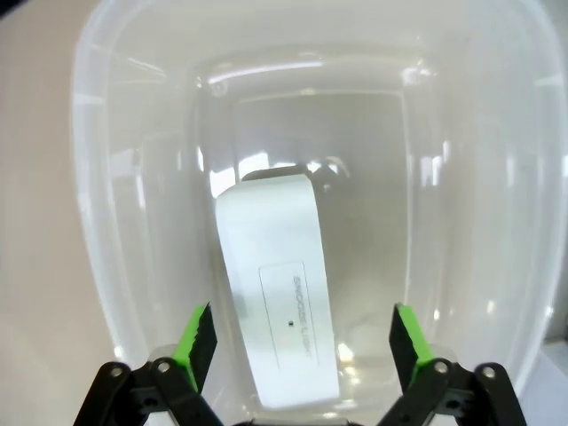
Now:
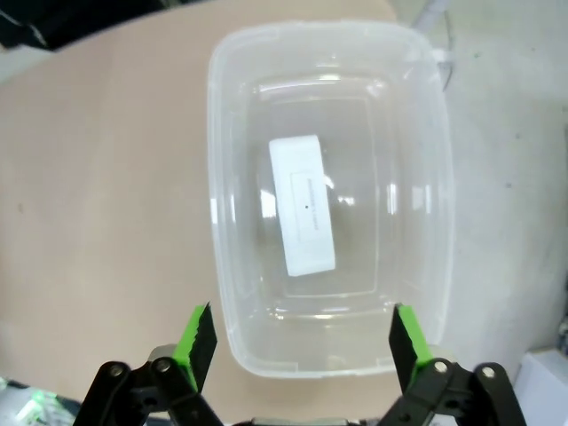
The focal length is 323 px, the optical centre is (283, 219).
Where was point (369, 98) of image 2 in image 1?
[406, 95]
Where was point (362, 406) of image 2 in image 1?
out of view
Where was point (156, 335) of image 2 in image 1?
hidden
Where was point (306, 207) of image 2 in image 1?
[291, 324]
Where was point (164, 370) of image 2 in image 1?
on the gripper
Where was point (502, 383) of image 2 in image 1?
on the gripper
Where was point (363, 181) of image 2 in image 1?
[390, 238]
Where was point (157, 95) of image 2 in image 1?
[63, 98]
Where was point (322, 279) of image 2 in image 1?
hidden
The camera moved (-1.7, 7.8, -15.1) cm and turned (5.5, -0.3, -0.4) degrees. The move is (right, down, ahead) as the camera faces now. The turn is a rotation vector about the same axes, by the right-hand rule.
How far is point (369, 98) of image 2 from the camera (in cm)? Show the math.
Same point in image 1: (406, 95)
Lens distortion: too large to triangulate
Depth by eye ≈ 35.0 cm
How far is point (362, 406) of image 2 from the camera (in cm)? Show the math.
Same point in image 1: out of view, so can't triangulate
Depth by eye ≈ 39.7 cm
